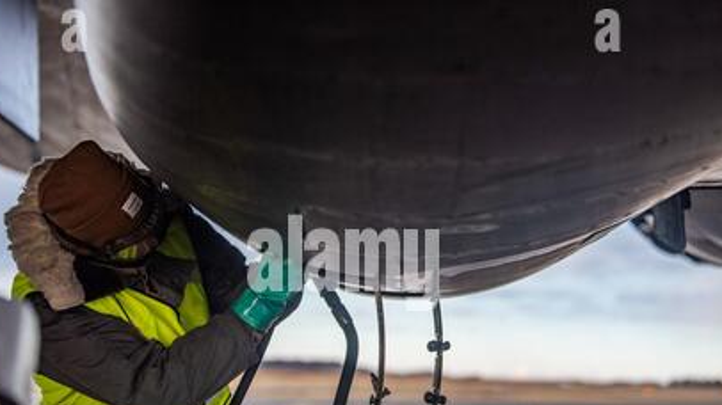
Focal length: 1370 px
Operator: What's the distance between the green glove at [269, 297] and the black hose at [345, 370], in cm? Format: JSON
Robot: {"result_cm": 31}
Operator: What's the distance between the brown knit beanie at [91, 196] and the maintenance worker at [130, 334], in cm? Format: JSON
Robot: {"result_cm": 36}
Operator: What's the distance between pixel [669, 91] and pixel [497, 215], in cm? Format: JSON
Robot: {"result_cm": 37}
